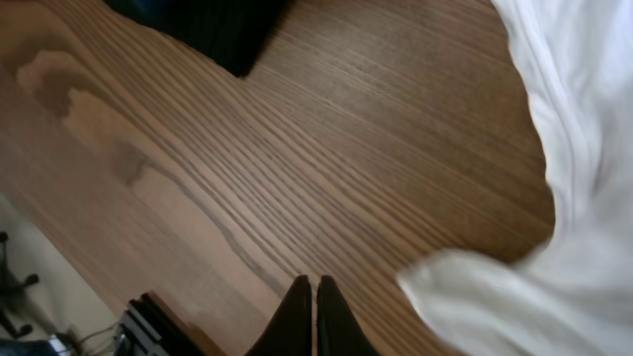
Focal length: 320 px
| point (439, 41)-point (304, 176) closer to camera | point (439, 41) |
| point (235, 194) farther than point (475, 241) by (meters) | 0.066 |
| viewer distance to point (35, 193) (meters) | 0.378 |
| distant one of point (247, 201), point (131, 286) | point (131, 286) |
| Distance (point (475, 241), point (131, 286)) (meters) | 0.326 |
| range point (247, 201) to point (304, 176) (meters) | 0.055 |
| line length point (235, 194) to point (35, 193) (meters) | 0.291 |
